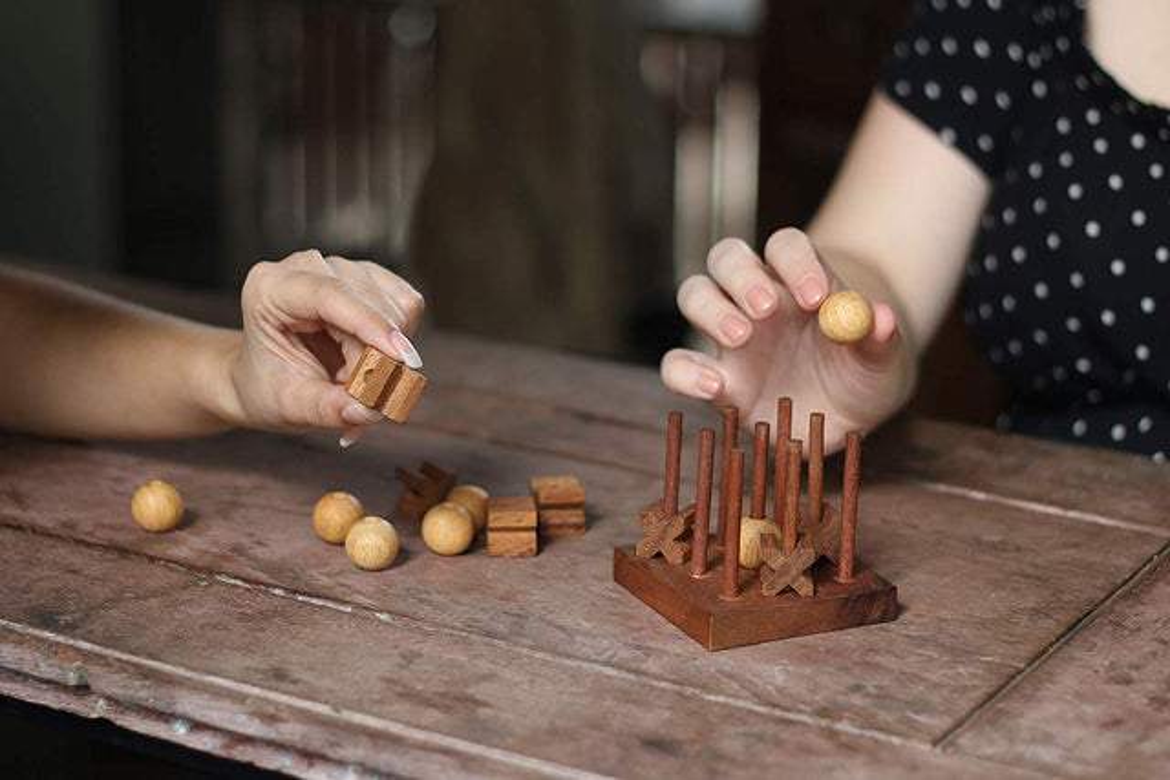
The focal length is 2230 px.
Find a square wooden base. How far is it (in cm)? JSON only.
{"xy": [750, 603], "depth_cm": 92.0}
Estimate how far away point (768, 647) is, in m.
0.91
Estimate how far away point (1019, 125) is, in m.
1.29
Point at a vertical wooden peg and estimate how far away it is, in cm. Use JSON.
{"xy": [702, 503], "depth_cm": 93.6}
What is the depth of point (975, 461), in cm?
116.8
